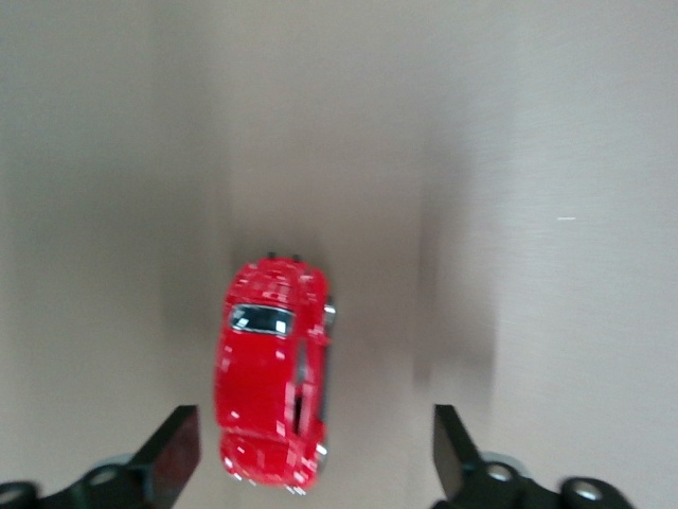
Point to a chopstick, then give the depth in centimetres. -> I can't answer that: there isn't a chopstick in the photo.
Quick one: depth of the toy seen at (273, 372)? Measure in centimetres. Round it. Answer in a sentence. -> It's 15cm away.
